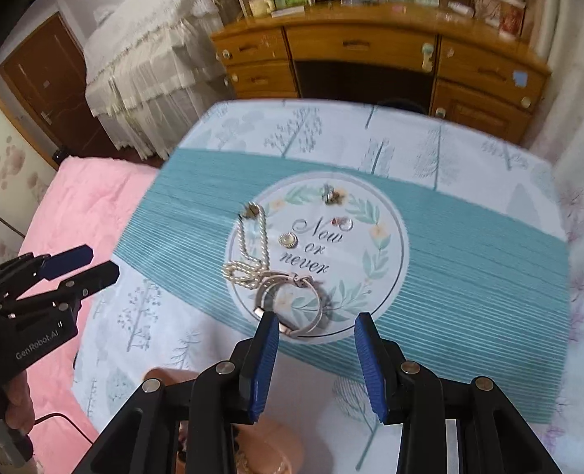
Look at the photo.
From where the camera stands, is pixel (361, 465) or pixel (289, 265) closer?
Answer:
pixel (361, 465)
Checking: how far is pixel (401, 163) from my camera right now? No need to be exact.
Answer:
308 mm
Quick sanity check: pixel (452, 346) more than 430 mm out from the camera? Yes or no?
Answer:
no
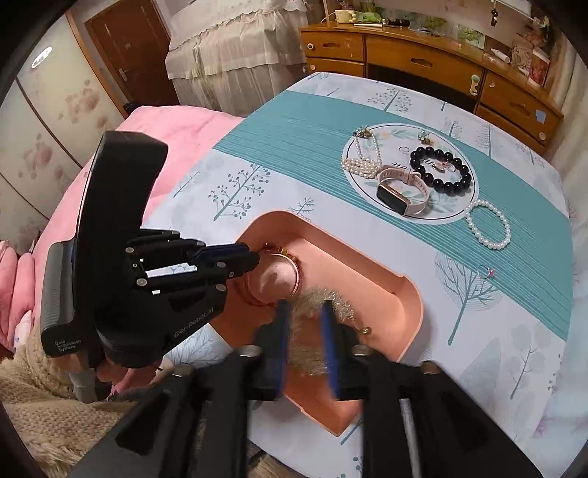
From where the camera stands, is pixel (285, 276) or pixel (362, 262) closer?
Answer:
pixel (362, 262)
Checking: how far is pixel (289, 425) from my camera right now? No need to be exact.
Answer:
172 mm
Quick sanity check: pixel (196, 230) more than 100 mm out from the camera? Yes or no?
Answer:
yes
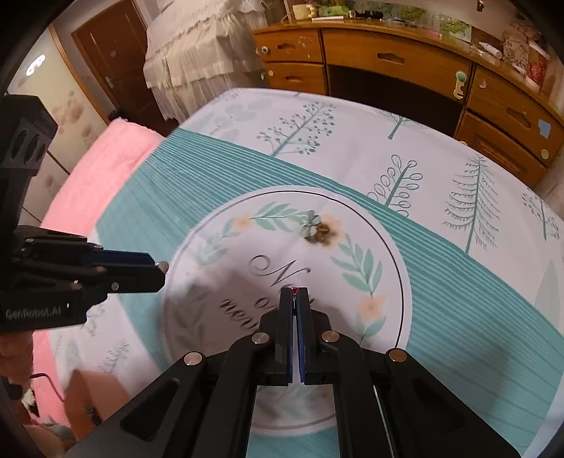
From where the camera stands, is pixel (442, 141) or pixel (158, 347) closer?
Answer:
pixel (158, 347)
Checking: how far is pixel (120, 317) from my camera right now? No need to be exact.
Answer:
173 mm
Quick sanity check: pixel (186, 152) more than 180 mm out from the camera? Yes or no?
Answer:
yes
